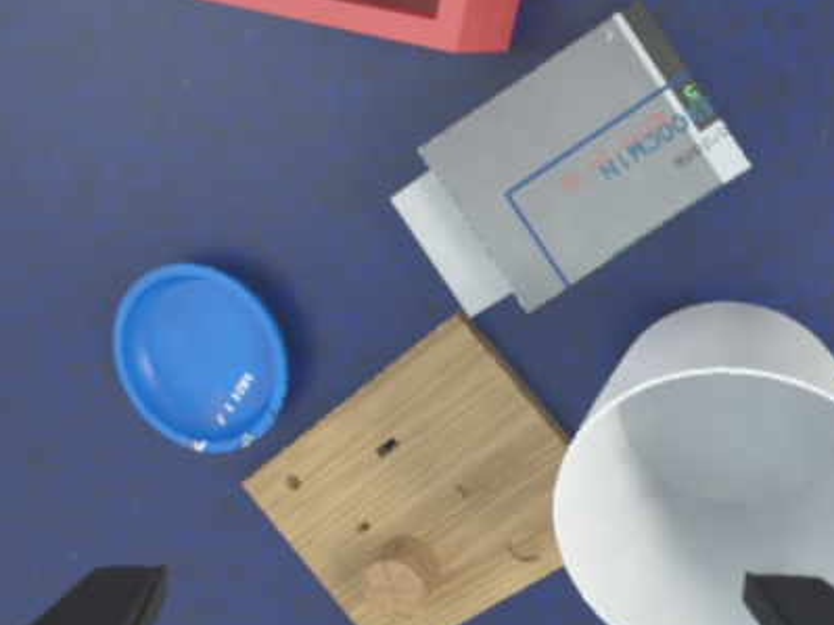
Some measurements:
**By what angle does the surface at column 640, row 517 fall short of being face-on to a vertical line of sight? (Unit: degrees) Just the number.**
85

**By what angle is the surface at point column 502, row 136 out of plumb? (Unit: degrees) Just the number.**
67

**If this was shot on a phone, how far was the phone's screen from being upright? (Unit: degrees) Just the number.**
66

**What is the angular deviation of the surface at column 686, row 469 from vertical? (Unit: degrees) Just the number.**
90

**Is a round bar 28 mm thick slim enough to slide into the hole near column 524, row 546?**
No.

